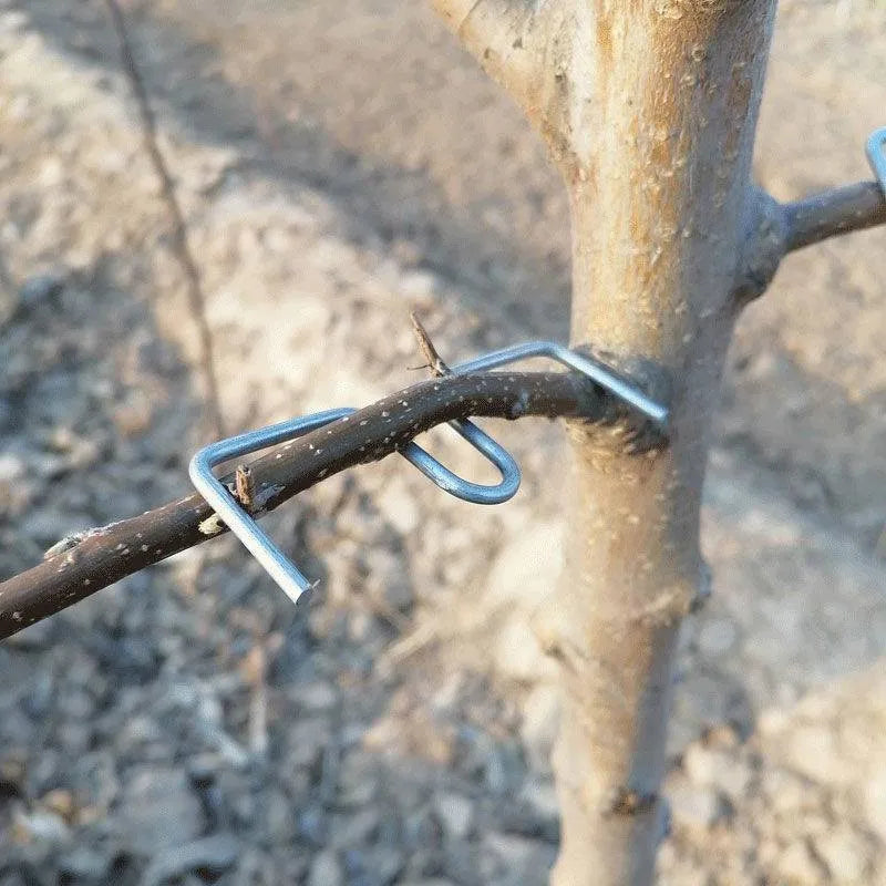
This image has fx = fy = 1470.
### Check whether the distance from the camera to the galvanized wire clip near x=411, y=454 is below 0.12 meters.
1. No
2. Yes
1

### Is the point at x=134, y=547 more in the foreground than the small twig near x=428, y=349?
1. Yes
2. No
1

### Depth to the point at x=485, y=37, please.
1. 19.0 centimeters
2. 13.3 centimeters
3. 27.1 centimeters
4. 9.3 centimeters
3

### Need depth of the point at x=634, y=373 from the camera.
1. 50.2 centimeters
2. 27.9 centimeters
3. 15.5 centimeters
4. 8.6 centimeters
2

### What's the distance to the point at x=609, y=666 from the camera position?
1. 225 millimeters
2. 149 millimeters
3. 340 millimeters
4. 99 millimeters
3

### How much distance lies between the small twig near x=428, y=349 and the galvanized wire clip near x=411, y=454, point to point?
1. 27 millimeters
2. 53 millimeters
1

